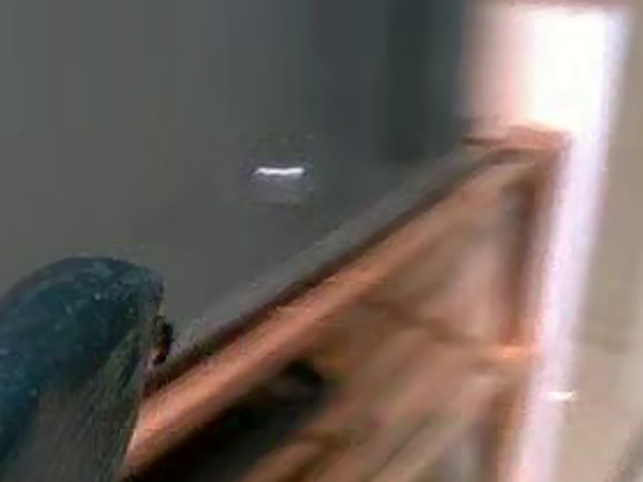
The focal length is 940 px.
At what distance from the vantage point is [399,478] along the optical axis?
655 millimetres

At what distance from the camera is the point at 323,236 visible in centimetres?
47.3

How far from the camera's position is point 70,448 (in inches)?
3.05

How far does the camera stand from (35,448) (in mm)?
70

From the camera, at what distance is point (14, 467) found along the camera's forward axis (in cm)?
6.7

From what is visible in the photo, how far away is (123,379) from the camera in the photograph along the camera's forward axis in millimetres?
92
